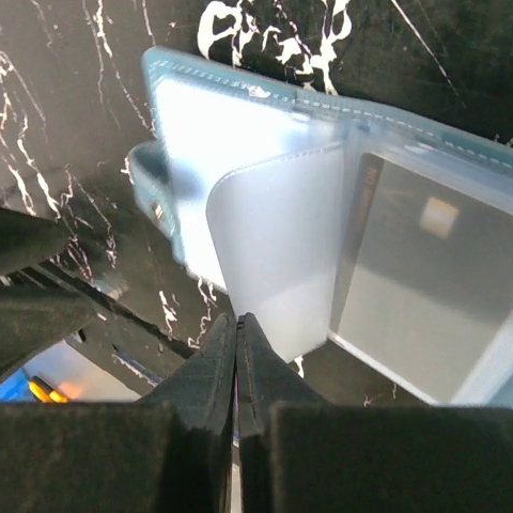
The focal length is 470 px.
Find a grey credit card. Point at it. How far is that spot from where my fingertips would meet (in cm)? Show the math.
Where the fingertips would meet: pixel (236, 320), depth ~ 14.9 cm
Grey credit card: pixel (444, 257), depth ~ 13.2 cm
Forward = object depth - fingertip depth = 13.2 - 14.9 = -1.7 cm
Right of the fingertips ~ 5.9 cm
Down from the fingertips ~ -2.0 cm
Total distance = sqrt(forward**2 + right**2 + down**2) = sqrt((-1.7)**2 + 5.9**2 + (-2.0)**2) = 6.5 cm
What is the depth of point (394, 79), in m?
0.124
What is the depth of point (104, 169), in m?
0.242
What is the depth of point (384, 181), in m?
0.131
